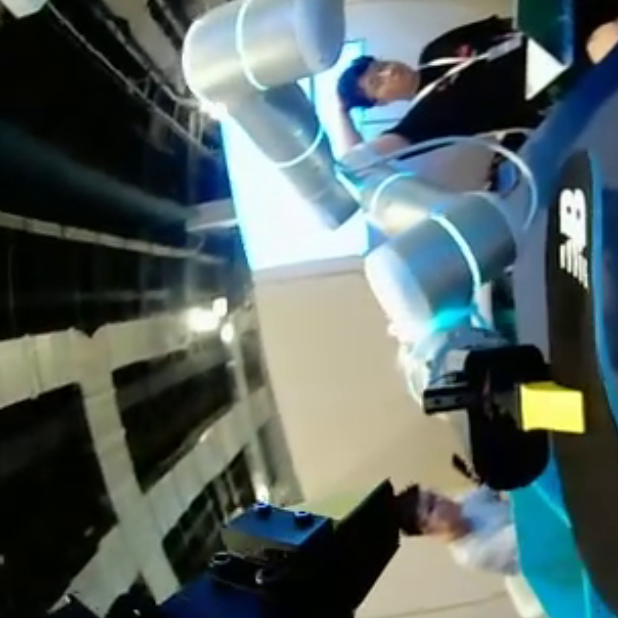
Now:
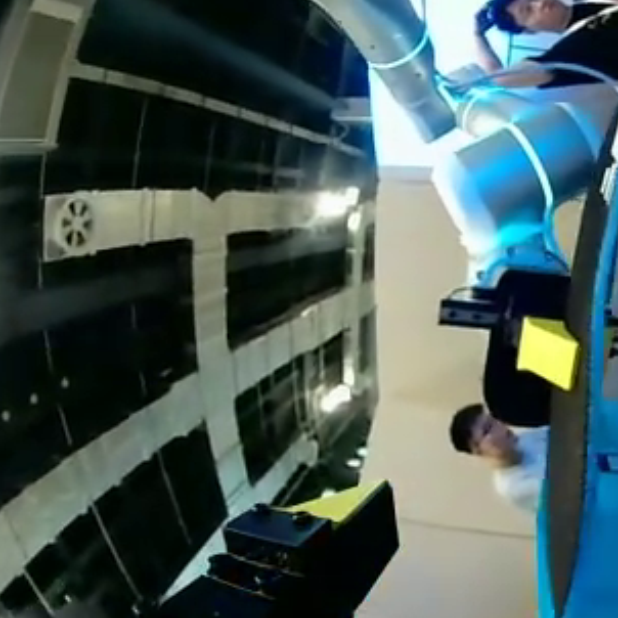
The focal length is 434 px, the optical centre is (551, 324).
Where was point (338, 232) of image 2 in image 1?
[215, 347]
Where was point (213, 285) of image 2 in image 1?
[110, 428]
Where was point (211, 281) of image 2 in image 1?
[107, 424]
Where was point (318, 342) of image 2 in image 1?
[223, 466]
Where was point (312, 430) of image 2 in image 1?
hidden
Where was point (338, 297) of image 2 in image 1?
[230, 415]
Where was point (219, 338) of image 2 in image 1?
[130, 482]
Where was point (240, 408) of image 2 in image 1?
[169, 551]
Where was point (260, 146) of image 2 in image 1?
[123, 271]
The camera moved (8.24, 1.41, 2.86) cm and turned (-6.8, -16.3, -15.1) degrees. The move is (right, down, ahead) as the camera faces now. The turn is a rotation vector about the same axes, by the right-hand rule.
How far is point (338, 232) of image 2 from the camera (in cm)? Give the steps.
In image 1: (215, 347)
Lens distortion: too large to triangulate
Depth ≈ 574.3 cm
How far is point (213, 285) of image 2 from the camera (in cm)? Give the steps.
In image 1: (110, 428)
Lens distortion: too large to triangulate
Depth ≈ 354.4 cm
